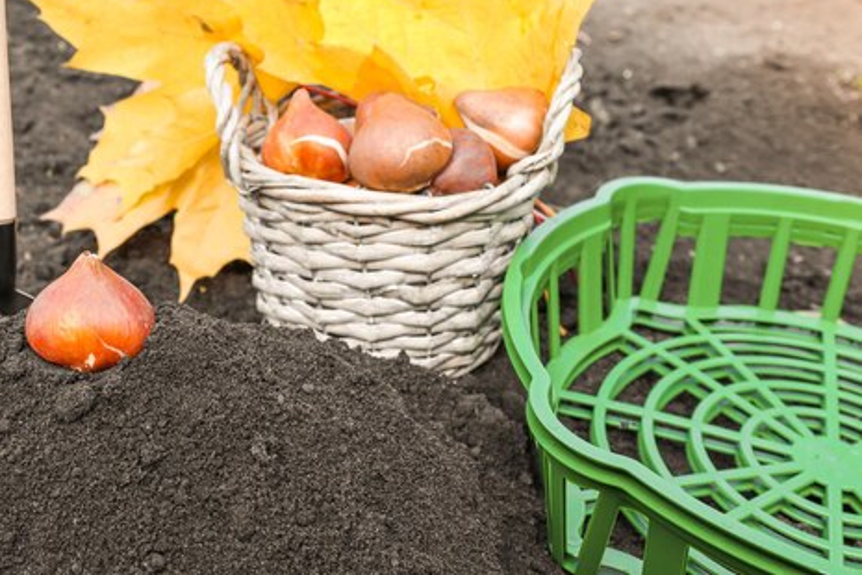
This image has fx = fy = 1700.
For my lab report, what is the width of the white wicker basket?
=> 14.5 cm.
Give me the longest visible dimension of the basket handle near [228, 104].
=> 5.6 cm.
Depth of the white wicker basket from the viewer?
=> 65.5 cm.
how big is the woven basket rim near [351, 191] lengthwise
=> 12.9 cm.
